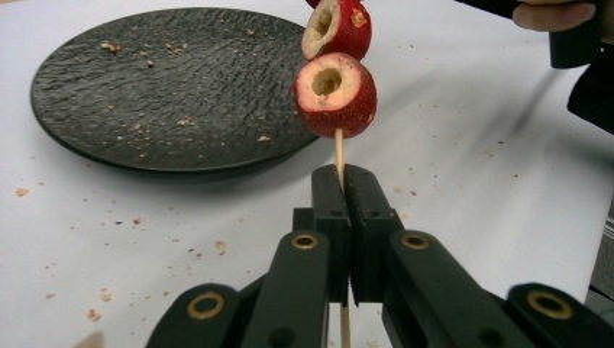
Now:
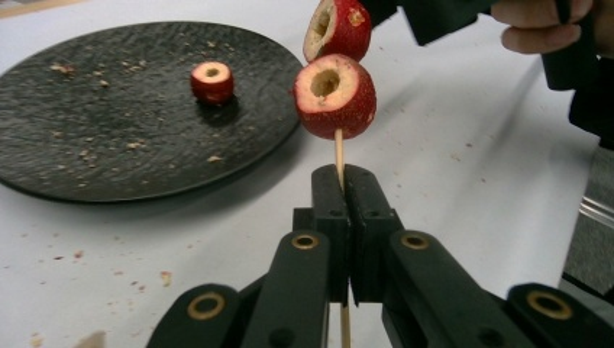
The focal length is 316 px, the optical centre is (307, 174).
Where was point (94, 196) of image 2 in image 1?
[156, 165]
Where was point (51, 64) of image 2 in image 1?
[101, 42]
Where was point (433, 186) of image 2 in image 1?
[468, 178]
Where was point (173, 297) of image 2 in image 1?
[228, 265]
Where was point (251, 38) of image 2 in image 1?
[289, 28]
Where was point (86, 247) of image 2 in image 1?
[143, 214]
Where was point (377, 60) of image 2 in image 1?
[407, 57]
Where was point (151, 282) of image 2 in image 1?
[207, 250]
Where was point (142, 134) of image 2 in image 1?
[190, 112]
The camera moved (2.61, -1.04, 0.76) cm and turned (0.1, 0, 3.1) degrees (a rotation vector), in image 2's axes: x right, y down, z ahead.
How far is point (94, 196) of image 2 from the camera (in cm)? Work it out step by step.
Match in image 1: (156, 165)
Lens distortion: small
With the camera's turn undone = (156, 165) rotated by (-0.1, 0, -3.1) degrees = (156, 174)
Shift in x = 156 - 94 = 62 px
Pixels from centre = 156 - 307 = -151 px
Depth = (focal length × move right - pixels from centre × move ahead) / shift = (316 × 2.61 - (-151) × 0.76) / 62 = (824.76 - (-114.76)) / 62 = 939.52 / 62 = 15.2 cm
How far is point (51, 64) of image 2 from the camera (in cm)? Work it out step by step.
Match in image 1: (101, 42)
Lens distortion: small
With the camera's turn undone = (101, 42) rotated by (-0.1, 0, -3.1) degrees = (94, 54)
Shift in x = 94 - 51 = 43 px
Pixels from centre = 94 - 307 = -213 px
Depth = (focal length × move right - pixels from centre × move ahead) / shift = (316 × 2.61 - (-213) × 0.76) / 43 = (824.76 - (-161.88)) / 43 = 986.64 / 43 = 22.9 cm
